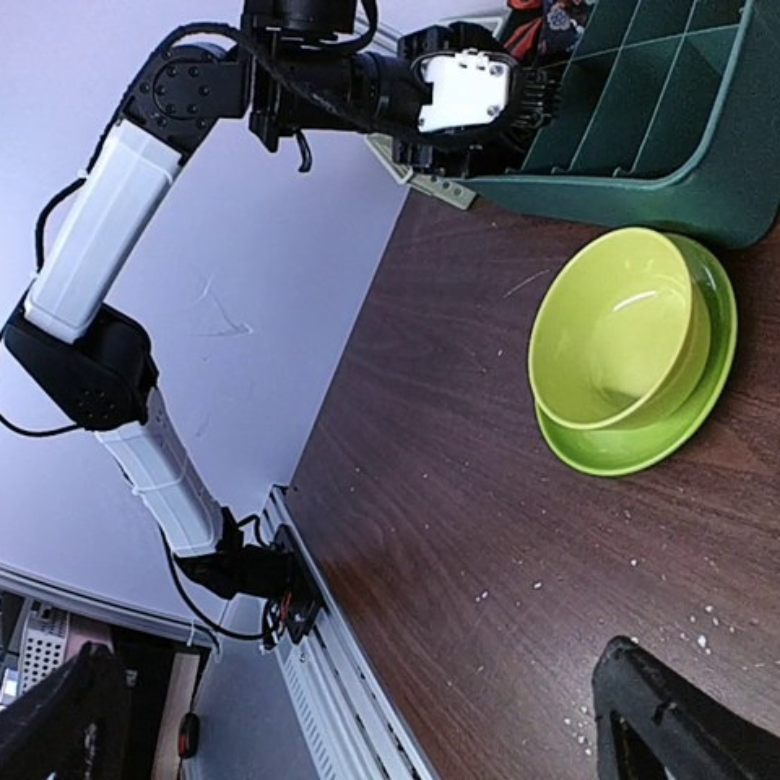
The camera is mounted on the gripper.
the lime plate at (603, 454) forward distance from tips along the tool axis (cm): 18
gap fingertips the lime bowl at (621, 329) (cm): 28
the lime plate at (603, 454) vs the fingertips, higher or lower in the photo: higher
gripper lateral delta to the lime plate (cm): 14 to the right
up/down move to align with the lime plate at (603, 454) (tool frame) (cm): 6 down
